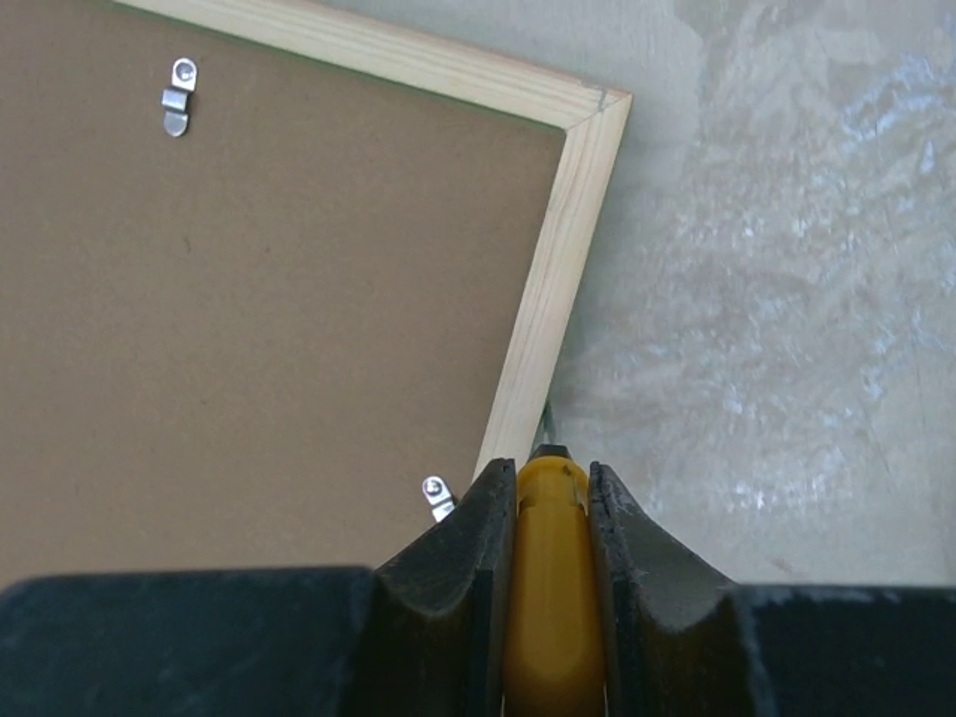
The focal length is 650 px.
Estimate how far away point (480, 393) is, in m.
0.21
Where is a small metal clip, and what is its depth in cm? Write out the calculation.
Pixel: (181, 88)
Edge pixels: (170, 134), (185, 58)
Span in the image = √((185 − 170)² + (134 − 58)²) = 77 px
Physical span ≈ 2.4 cm
Distance from the camera = focal length × physical span ÷ span in the image = 650 × 2.4 ÷ 77 = 20.3 cm
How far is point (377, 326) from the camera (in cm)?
20.9
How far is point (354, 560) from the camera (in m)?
0.22
